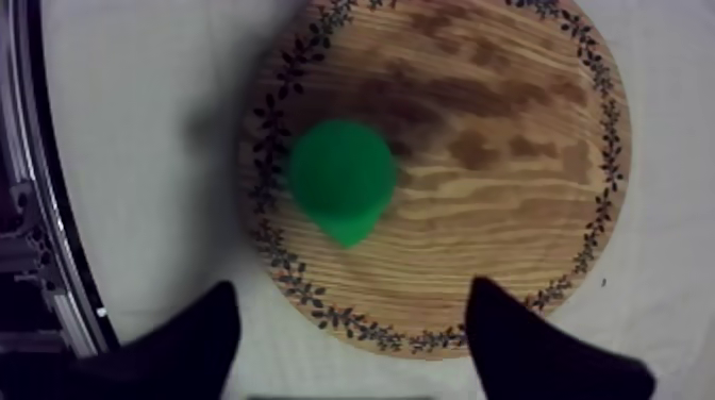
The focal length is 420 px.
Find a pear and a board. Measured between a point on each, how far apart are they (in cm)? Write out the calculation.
Pear: at (344, 179), depth ~ 21.4 cm
Board: at (501, 192), depth ~ 29.2 cm
Offset across the image ~ 11.0 cm
Depth offset = 29.2 - 21.4 = 7.8 cm
Straight-line distance = sqrt(offset across the image**2 + depth offset**2) = sqrt(11.0**2 + 7.8**2) = 13.5 cm
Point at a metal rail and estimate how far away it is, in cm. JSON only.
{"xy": [32, 213], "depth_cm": 23.2}
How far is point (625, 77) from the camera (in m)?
0.281
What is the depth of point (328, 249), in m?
0.279
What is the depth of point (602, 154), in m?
0.291
